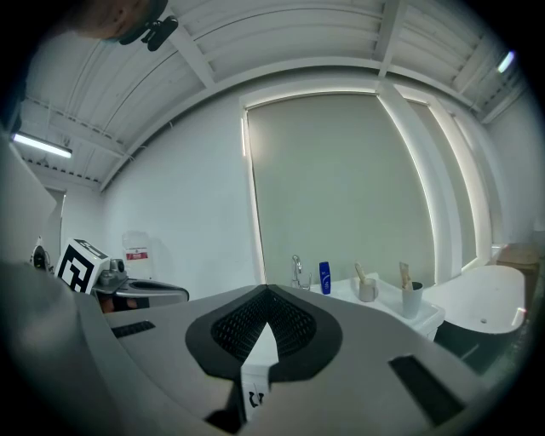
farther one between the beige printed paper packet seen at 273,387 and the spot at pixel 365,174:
no beige printed paper packet in this image
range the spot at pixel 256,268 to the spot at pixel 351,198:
82.7 centimetres
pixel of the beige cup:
366,290
